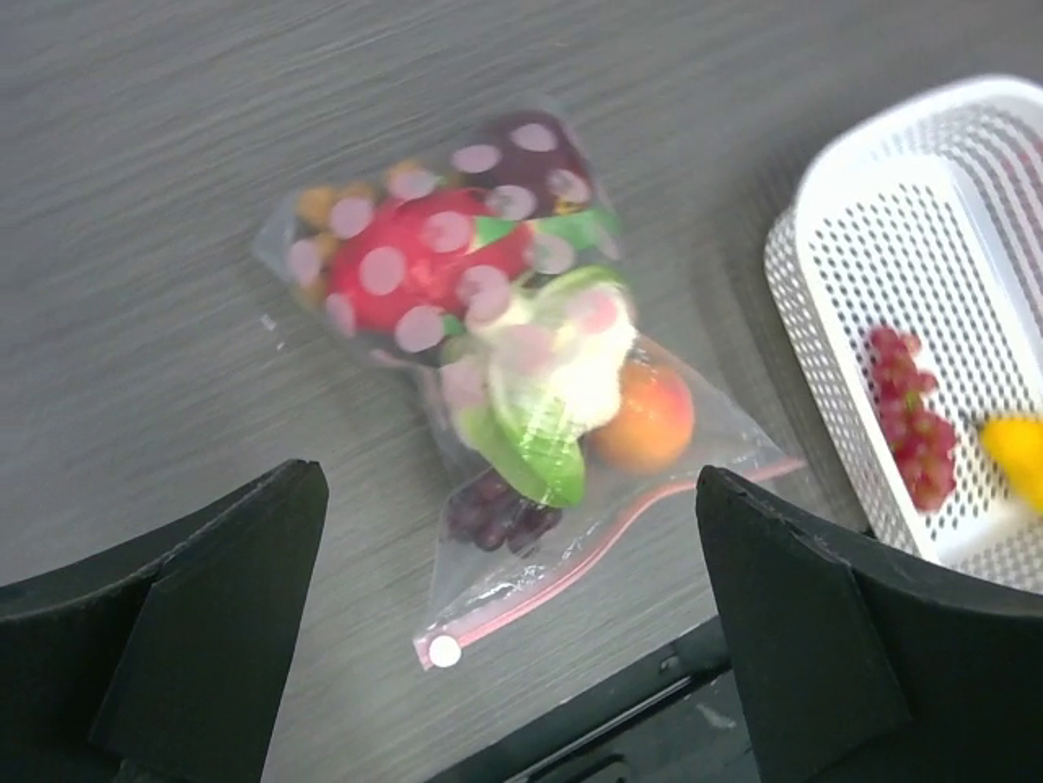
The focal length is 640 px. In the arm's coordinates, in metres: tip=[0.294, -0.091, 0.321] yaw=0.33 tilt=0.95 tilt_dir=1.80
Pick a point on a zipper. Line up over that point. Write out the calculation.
Zipper: at (584, 563)
Where the gripper would land: (455, 449)
Error right in the picture ≈ 0.067 m
Error up in the picture ≈ -0.062 m
Picture right, in the arm's axes = (cos(yaw), sin(yaw)) = (cos(0.33), sin(0.33)) = (0.946, 0.324)
Picture up, in the arm's axes = (-sin(yaw), cos(yaw)) = (-0.324, 0.946)
Move = error right * picture right + error up * picture up = 0.067 * (0.946, 0.324) + (-0.062) * (-0.324, 0.946) = (0.083, -0.037) m
Goal = tip + move = (0.294, -0.091) + (0.083, -0.037) = (0.377, -0.128) m
Distance to move = sqrt(0.083^2 + (-0.037)^2) = 0.091 m
Lined up already (within 0.02 m)? 0.091 >= 0.02, so no
